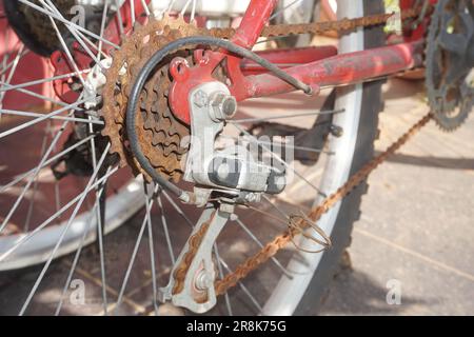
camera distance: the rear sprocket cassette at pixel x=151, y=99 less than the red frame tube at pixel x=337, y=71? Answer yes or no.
Yes.

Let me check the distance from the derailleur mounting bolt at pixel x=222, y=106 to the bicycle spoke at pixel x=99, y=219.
198 mm.

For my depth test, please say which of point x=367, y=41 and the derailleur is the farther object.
Point x=367, y=41.

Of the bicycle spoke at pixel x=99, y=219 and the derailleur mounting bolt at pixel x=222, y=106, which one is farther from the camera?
The bicycle spoke.

